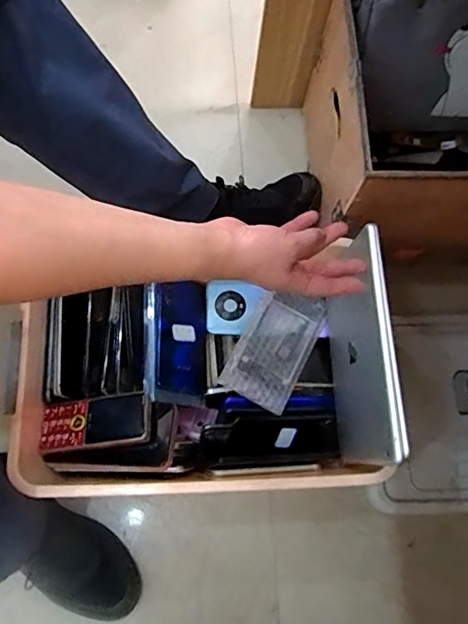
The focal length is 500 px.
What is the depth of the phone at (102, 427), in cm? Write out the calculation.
Opposite edges: (41, 430), (150, 416)
Physical span parallel to the image plane ≈ 12.5 cm
Apparent span = √((150 − 41)² + (430 − 416)²) = 110 px
Distance from the camera = focal length × physical span / apparent span = 500 × 12.5 / 110 = 56.8 cm
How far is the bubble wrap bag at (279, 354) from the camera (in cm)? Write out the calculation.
Opposite edges: (321, 297), (265, 410)
Physical span parallel to the image plane ≈ 15.9 cm
Apparent span = √((321 − 265)² + (410 − 297)²) = 126 px
Distance from the camera = focal length × physical span / apparent span = 500 × 15.9 / 126 = 63.1 cm
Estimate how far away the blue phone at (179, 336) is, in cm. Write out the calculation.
Opposite edges: (175, 282), (175, 404)
Physical span parallel to the image plane ≈ 15.3 cm
Apparent span = 404 − 282 = 122 px
Distance from the camera = focal length × physical span / apparent span = 500 × 15.3 / 122 = 62.7 cm
